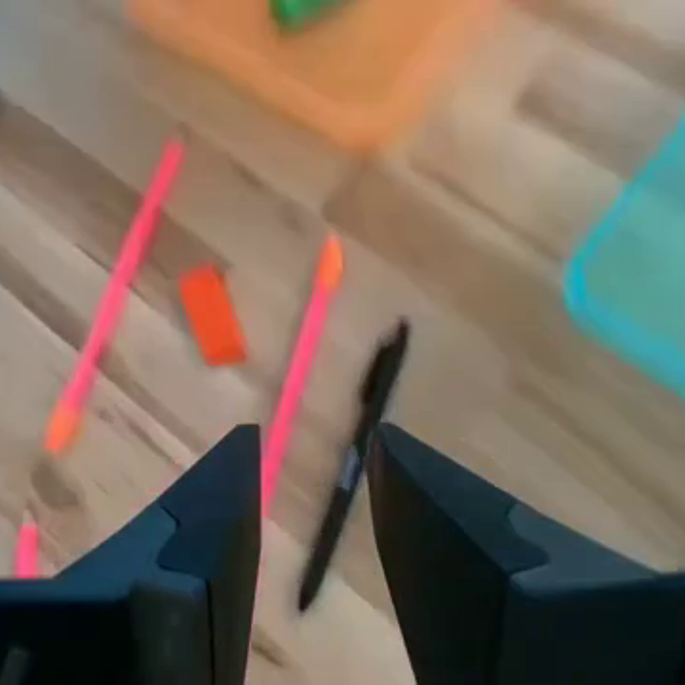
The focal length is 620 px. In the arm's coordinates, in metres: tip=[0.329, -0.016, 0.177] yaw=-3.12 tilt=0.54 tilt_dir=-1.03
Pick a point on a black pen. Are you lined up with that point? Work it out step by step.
Black pen: at (389, 360)
Going straight down, the gripper lands at: (400, 423)
Error right in the picture ≈ -0.004 m
Error up in the picture ≈ 0.029 m
Picture right, in the arm's axes = (cos(yaw), sin(yaw)) = (cos(-3.12), sin(-3.12)) = (-1.000, -0.022)
Picture up, in the arm's axes = (-sin(yaw), cos(yaw)) = (0.022, -1.000)
Move = error right · picture right + error up · picture up = -0.004 · (-1.000, -0.022) + 0.029 · (0.022, -1.000) = (0.005, -0.029) m
New position = tip + move = (0.329, -0.016) + (0.005, -0.029) = (0.334, -0.045) m
Distance to move = √(0.005² + (-0.029)²) = 0.029 m
Lined up (within 0.02 m)? 0.029 ≥ 0.02, so no
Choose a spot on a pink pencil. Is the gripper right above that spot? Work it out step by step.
Pink pencil: at (67, 411)
Going straight down, the gripper lands at: (400, 423)
Error right in the picture ≈ -0.172 m
Error up in the picture ≈ 0.005 m
Picture right, in the arm's axes = (cos(yaw), sin(yaw)) = (cos(-3.12), sin(-3.12)) = (-1.000, -0.022)
Picture up, in the arm's axes = (-sin(yaw), cos(yaw)) = (0.022, -1.000)
Move = error right · picture right + error up · picture up = -0.172 · (-1.000, -0.022) + 0.005 · (0.022, -1.000) = (0.172, -0.001) m
New position = tip + move = (0.329, -0.016) + (0.172, -0.001) = (0.501, -0.017) m
Distance to move = √(0.172² + (-0.001)²) = 0.172 m
Lined up (within 0.02 m)? 0.172 ≥ 0.02, so no
